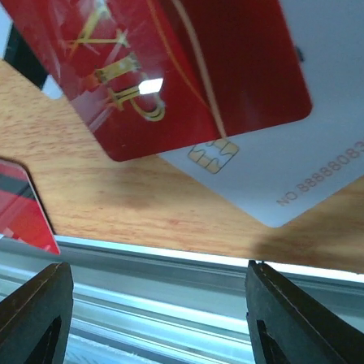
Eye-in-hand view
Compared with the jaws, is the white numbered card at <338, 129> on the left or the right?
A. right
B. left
A. right
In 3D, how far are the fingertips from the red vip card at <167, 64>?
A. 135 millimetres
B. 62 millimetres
B. 62 millimetres
